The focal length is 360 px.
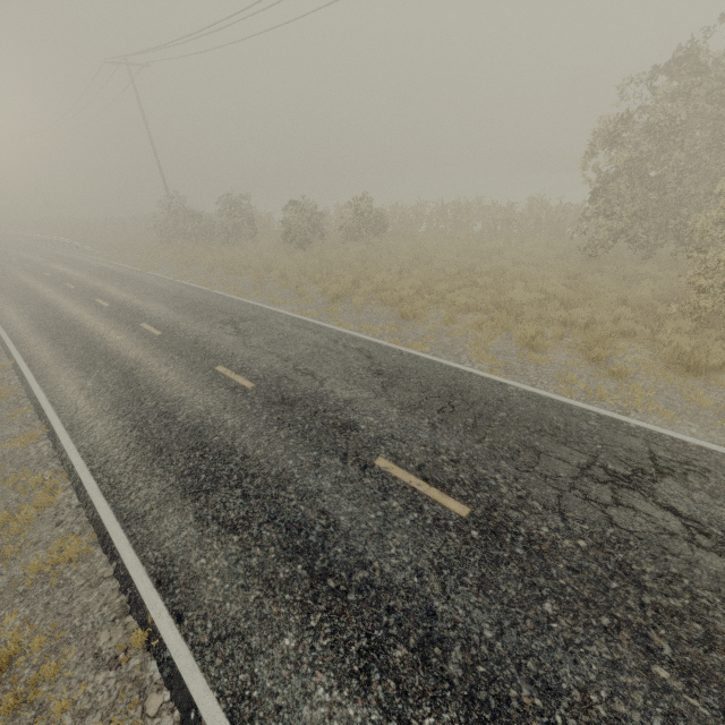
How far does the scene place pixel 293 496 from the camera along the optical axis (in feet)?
19.5

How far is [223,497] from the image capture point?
612cm

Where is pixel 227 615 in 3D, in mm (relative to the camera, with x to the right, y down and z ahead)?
(-1699, 3178, 4551)

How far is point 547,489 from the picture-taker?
5.48 m

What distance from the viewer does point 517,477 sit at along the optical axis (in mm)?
5738

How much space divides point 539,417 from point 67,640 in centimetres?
798

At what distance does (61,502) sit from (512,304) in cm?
1189

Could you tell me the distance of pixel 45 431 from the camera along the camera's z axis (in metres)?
8.65

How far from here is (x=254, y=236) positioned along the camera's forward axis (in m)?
26.7

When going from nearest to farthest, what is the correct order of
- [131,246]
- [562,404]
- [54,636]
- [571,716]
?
[571,716] → [54,636] → [562,404] → [131,246]

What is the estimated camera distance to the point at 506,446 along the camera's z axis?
6.33 metres

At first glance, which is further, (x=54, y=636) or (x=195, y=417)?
(x=195, y=417)

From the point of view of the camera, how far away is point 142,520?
19.6 feet

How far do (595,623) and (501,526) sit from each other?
1.37 m

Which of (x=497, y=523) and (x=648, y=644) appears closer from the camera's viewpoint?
(x=648, y=644)

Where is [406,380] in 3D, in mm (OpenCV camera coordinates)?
(1025, 413, 8523)

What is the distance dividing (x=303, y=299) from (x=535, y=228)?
13.3m

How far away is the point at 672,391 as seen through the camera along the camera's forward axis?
747 centimetres

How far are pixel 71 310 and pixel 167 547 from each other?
15.5 metres

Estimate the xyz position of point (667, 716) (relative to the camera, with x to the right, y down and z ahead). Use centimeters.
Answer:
(278, 322, 330)

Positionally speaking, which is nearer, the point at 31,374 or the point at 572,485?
the point at 572,485

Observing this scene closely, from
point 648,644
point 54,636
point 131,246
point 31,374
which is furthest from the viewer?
point 131,246

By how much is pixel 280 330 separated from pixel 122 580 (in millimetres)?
7873
